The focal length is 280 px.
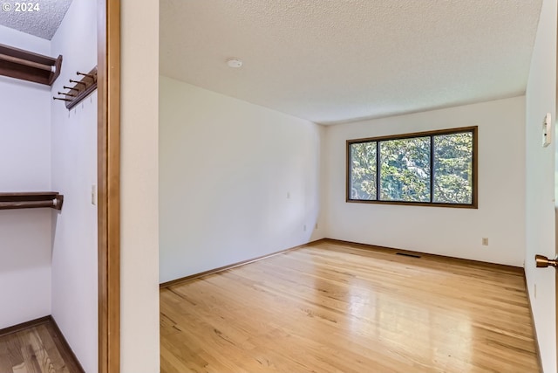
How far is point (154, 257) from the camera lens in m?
1.42

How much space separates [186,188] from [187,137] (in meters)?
0.61

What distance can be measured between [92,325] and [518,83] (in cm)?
471

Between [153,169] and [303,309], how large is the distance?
1953 mm

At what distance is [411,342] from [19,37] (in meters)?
3.84

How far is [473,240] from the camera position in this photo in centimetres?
419

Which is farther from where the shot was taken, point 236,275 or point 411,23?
point 236,275

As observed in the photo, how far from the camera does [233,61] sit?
2.72m

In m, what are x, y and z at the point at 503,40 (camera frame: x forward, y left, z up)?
(2.33, -1.88, 1.22)

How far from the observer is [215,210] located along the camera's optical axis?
369 cm

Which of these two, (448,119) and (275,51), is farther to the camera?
(448,119)

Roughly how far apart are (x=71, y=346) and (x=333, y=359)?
1.77m

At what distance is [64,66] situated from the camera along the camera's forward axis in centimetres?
201

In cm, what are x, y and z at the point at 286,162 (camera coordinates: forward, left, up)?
(488, -13, 41)

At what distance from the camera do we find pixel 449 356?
1918 mm

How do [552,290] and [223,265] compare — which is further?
[223,265]

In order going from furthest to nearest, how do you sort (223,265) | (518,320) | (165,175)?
(223,265)
(165,175)
(518,320)

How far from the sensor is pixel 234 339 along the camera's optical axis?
6.93ft

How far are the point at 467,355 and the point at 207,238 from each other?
2.84 meters

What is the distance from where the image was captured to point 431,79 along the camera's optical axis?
3.18m

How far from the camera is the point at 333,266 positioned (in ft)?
13.0

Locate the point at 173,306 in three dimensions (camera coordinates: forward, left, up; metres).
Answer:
(2.68, 1.02, -1.16)

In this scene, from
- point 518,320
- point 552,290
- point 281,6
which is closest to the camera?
point 552,290
